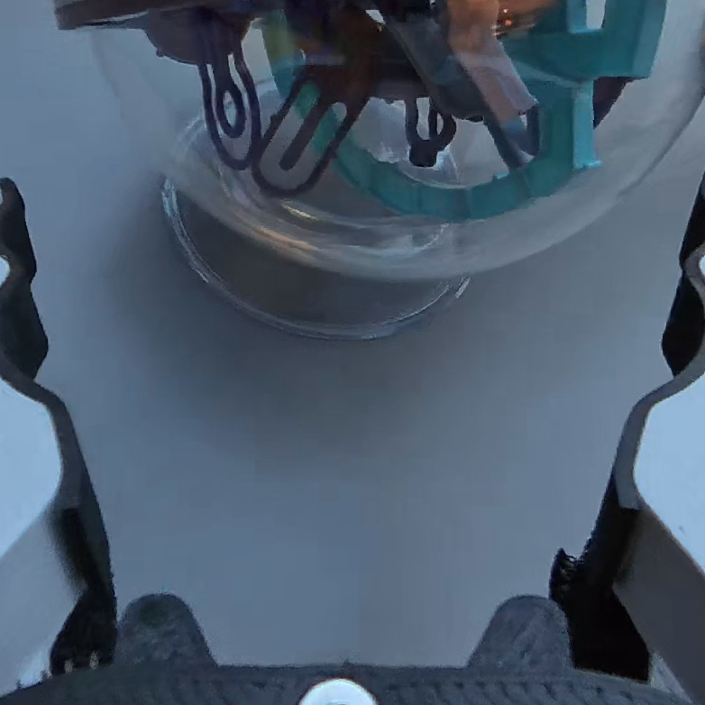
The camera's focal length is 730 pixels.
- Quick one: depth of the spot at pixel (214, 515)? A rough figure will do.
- 0.19 meters
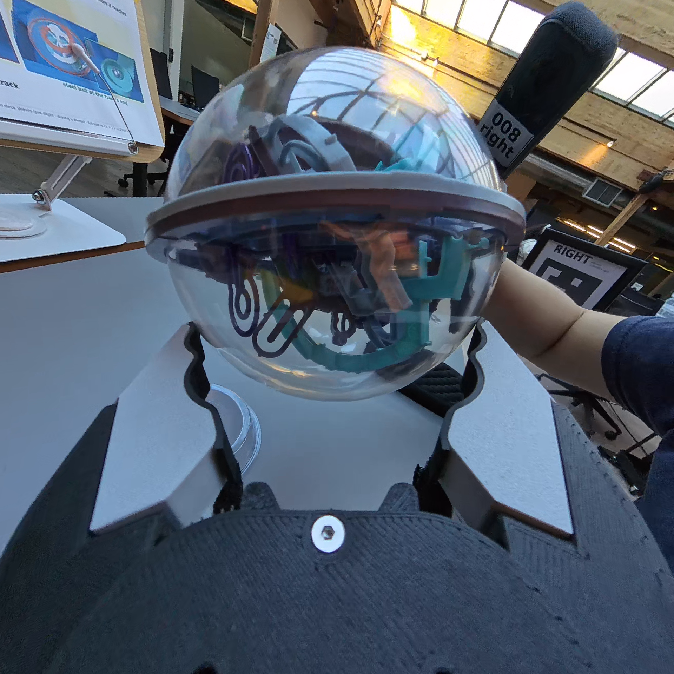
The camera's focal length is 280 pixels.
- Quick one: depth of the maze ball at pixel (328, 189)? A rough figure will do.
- 0.06 meters
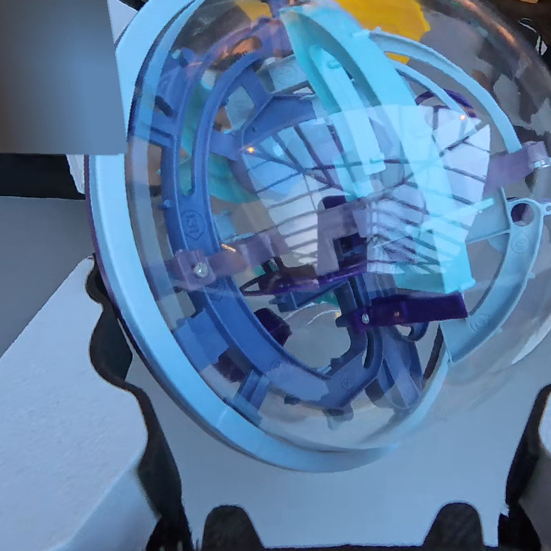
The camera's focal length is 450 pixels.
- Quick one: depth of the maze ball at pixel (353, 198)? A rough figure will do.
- 0.11 meters
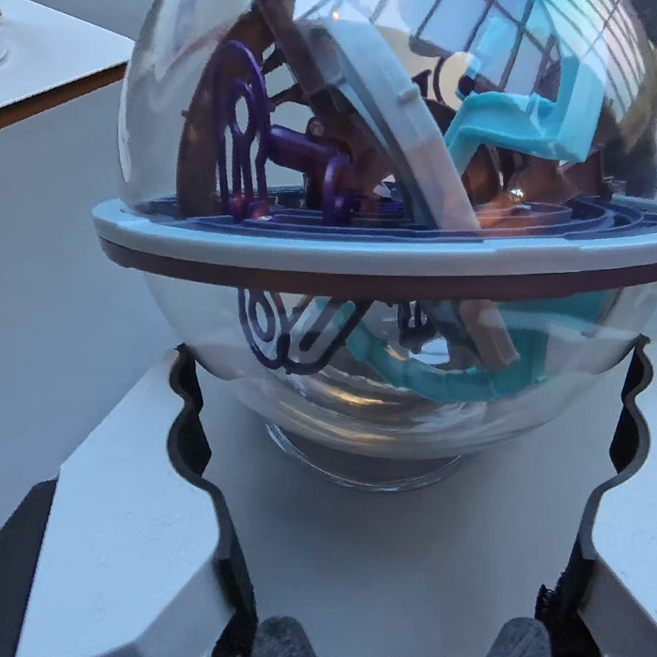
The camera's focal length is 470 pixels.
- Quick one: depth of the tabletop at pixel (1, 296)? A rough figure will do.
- 0.25 meters
